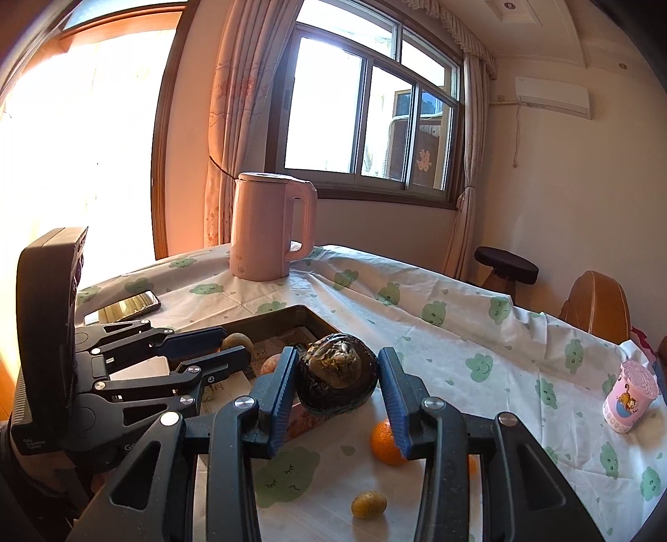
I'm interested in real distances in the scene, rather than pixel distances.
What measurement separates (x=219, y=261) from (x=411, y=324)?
43.4 cm

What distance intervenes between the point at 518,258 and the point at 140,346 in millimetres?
2439

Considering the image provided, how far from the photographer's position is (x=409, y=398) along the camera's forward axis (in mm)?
78

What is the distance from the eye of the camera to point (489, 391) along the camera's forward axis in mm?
275

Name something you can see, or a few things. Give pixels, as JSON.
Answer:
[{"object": "pink cup", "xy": [632, 396]}]

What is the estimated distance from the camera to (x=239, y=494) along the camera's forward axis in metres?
0.040

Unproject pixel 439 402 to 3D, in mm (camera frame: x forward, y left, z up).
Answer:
(73, -34, -38)

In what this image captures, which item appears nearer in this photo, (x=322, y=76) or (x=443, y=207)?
(x=322, y=76)

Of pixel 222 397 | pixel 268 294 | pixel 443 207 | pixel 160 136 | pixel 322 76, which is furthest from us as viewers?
pixel 443 207

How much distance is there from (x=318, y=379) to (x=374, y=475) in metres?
0.153

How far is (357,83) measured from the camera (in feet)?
4.077

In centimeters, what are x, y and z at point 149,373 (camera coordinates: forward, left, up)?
(23.8, 22.9, -10.6)

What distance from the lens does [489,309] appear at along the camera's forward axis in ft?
1.295

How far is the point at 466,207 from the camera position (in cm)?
204.6

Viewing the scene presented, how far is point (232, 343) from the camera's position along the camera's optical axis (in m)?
0.183

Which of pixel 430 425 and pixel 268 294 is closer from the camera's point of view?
pixel 430 425

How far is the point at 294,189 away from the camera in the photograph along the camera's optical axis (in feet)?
1.524

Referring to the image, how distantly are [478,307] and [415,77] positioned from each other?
1.924m
